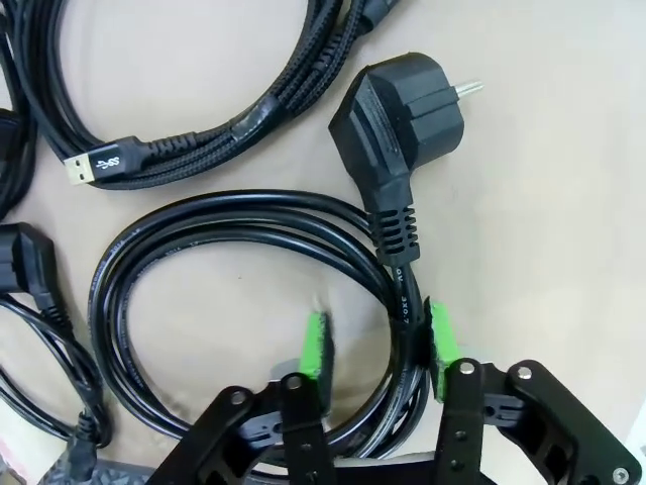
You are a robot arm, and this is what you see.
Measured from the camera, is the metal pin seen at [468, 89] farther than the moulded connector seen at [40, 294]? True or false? False.
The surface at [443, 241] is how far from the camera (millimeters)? 149
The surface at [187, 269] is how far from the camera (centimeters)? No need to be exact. 16
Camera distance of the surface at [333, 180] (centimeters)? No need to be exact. 14
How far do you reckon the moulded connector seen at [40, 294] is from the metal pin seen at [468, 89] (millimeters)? 218
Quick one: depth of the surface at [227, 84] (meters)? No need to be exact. 0.13
